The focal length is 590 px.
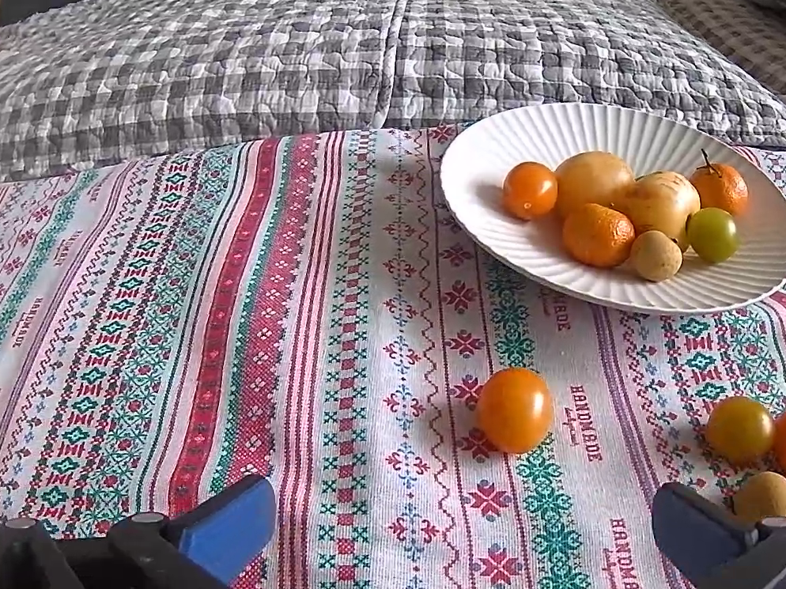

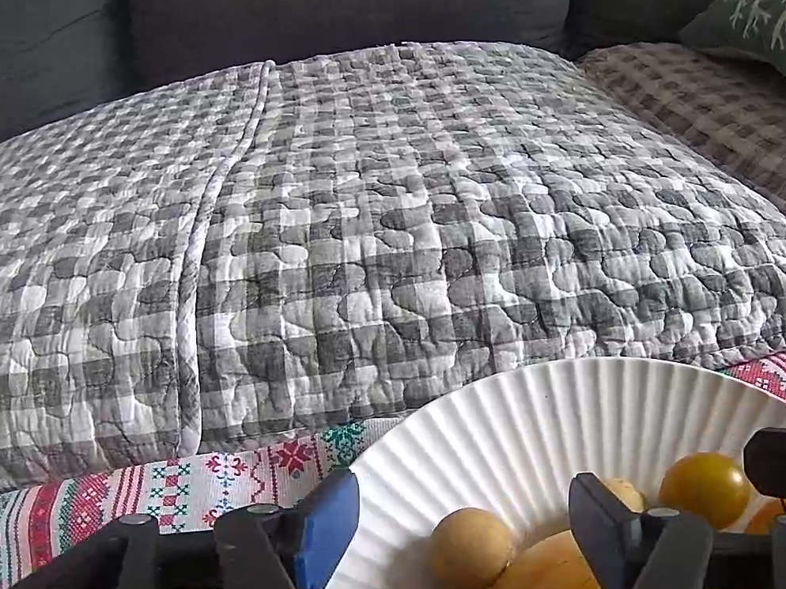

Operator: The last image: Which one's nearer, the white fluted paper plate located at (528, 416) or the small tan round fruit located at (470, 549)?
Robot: small tan round fruit
